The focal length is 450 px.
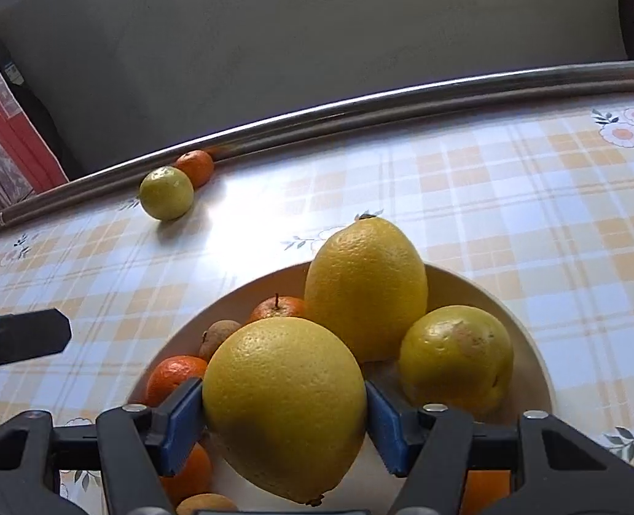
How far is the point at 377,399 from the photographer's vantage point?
0.382 feet

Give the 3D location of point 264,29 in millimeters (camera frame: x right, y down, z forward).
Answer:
(-149, -696, 1273)

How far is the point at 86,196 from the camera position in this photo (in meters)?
0.485

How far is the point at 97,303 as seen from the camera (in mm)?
330

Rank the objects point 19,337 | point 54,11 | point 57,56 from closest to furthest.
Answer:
1. point 19,337
2. point 54,11
3. point 57,56

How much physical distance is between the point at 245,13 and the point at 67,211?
1.018 m

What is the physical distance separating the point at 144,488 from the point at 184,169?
37.3cm

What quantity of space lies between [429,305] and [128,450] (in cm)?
16.7

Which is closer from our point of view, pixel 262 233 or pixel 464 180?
pixel 464 180

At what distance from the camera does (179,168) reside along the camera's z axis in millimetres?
405

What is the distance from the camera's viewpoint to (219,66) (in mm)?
1370

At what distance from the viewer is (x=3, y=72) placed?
1283 mm

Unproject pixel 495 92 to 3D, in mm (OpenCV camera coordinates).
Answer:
(156, -142, 358)

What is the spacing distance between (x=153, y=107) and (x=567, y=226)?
5.005 feet

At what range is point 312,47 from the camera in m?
1.299

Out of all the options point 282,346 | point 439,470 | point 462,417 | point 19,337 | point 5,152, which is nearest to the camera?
point 439,470

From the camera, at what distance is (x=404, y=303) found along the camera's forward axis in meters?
0.185

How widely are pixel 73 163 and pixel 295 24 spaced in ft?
3.322

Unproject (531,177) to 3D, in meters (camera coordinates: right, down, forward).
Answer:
(0.145, -0.055, 0.283)

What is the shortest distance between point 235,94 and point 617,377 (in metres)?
1.456

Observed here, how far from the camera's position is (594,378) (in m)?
0.172

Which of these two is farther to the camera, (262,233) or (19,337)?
(262,233)
